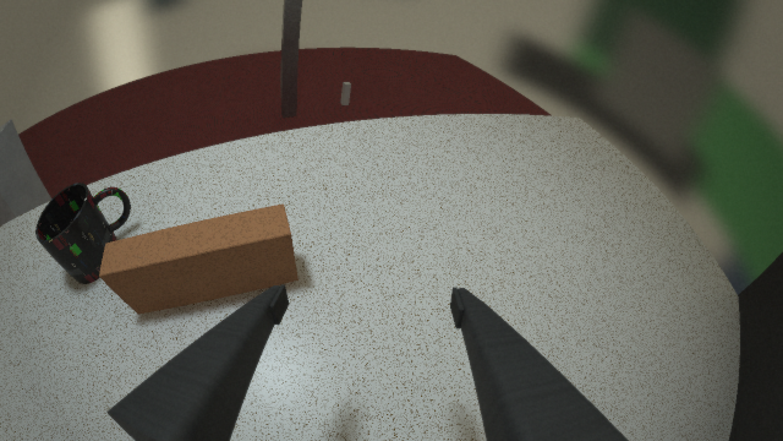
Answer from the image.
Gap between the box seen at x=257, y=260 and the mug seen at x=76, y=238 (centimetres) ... 6
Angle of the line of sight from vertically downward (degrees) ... 44
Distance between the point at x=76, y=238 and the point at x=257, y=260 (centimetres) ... 22
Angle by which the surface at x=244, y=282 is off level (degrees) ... 90
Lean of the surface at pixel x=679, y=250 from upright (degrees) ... 90
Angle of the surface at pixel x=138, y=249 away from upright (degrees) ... 90
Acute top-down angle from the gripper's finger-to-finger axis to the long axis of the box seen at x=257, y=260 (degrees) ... 25
